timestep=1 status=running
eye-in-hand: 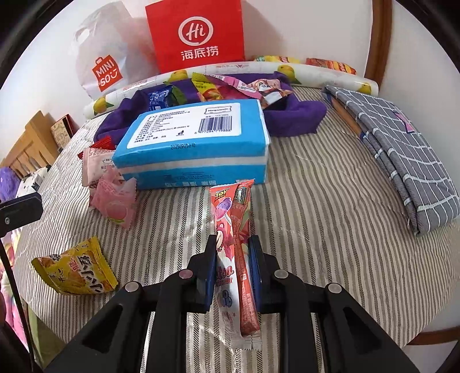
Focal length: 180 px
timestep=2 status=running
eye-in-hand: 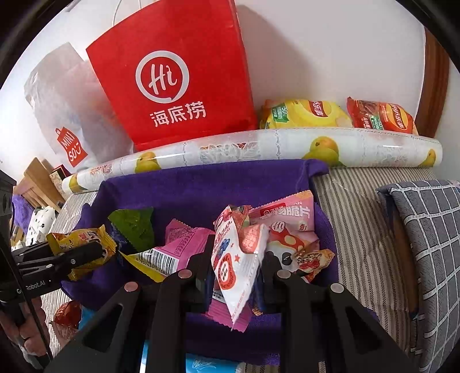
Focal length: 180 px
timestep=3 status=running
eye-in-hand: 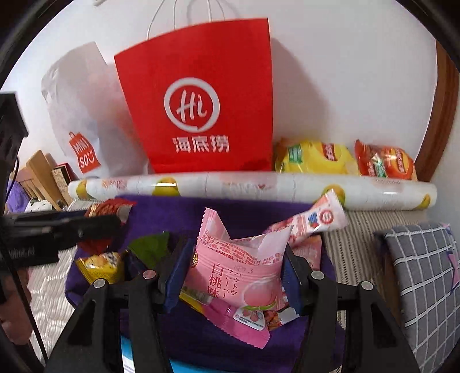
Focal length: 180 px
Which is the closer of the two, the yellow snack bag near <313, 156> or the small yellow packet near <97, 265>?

Of the yellow snack bag near <313, 156> and the small yellow packet near <97, 265>, the one in front from the camera's view is the small yellow packet.

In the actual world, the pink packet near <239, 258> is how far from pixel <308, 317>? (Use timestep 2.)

The pink packet near <239, 258> and pixel <308, 317> sit about 4.8 cm from each other.

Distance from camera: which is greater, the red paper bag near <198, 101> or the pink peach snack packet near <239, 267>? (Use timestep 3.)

As for the red paper bag near <198, 101> and the pink peach snack packet near <239, 267>, the farther away is the red paper bag.

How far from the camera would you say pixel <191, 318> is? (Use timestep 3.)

Looking through the camera, pixel <191, 318> is about 15.8 cm away.

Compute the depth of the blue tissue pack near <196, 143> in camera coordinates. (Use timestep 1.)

The blue tissue pack near <196, 143> sits 14.1 cm from the camera.

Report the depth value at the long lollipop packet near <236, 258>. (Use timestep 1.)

The long lollipop packet near <236, 258> has a depth from the camera of 9.1 cm.

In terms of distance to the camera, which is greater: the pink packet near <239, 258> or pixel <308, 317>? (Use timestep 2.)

From the camera's viewpoint, the farther of the pink packet near <239, 258> and pixel <308, 317> is the pink packet near <239, 258>.

